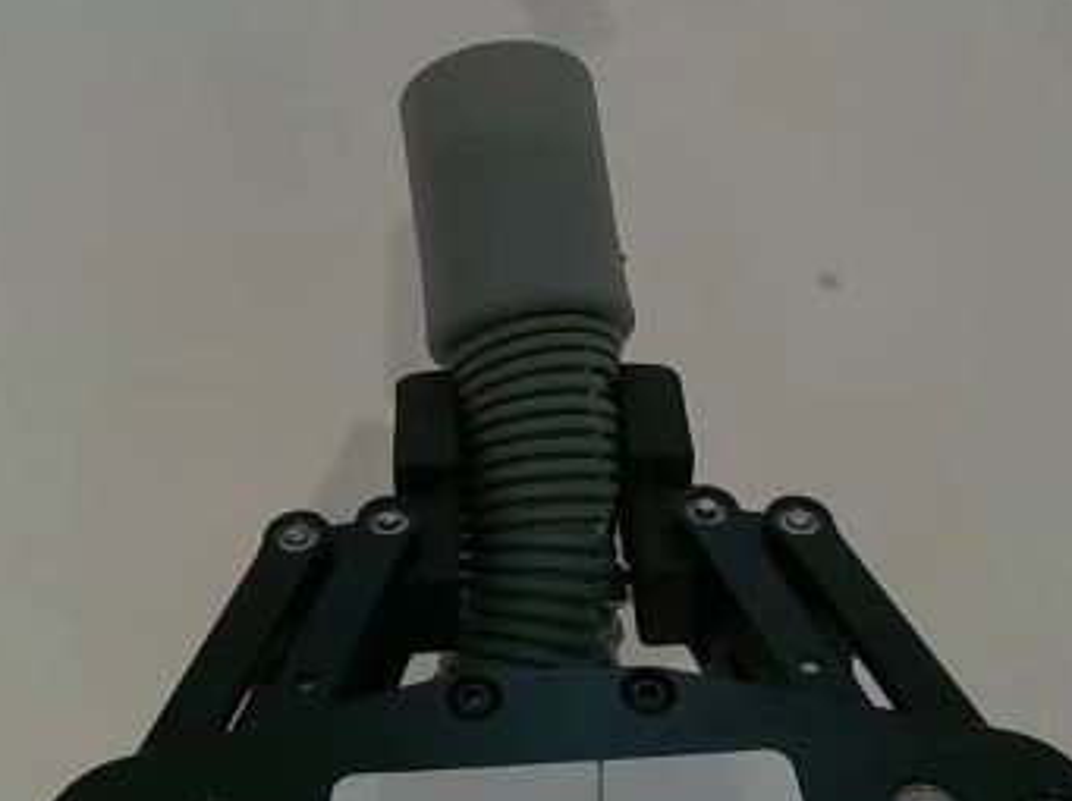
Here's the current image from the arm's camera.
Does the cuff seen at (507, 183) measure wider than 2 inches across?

No

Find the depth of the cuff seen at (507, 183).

6.6 inches or so.

